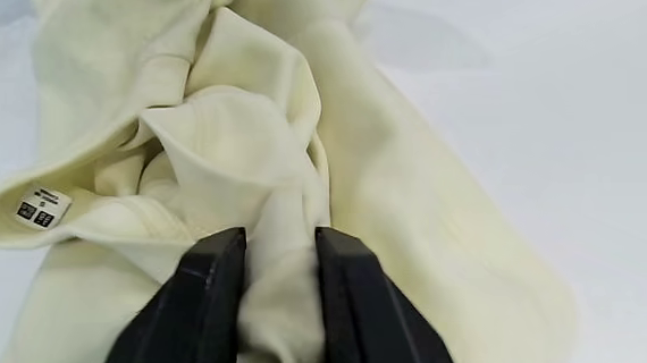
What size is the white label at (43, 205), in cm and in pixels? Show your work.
Real size ≈ 1.4 cm
Endpoints: (33, 227), (51, 190)
Size in pixels = √((51 − 33)² + (227 − 190)²) = 41 px
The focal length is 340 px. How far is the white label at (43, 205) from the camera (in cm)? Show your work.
Distance = focal length × real size ÷ size in pixels = 340 × 1.4 ÷ 41 = 11.6 cm
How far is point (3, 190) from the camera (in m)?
0.109
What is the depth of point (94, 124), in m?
0.131
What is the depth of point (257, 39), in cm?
12.3
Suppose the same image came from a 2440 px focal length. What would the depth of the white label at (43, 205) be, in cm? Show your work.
Distance = focal length × real size ÷ size in pixels = 2440 × 1.4 ÷ 41 = 83.3 cm
